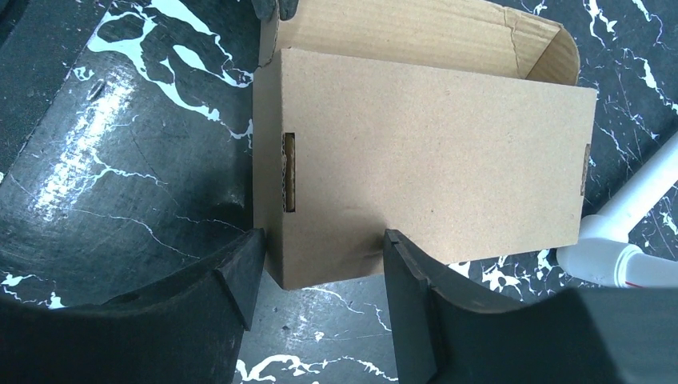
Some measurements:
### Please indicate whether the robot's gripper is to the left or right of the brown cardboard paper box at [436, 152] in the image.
left

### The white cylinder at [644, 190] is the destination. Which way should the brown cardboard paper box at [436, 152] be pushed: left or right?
right

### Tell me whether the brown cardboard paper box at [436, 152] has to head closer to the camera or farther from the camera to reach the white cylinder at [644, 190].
farther

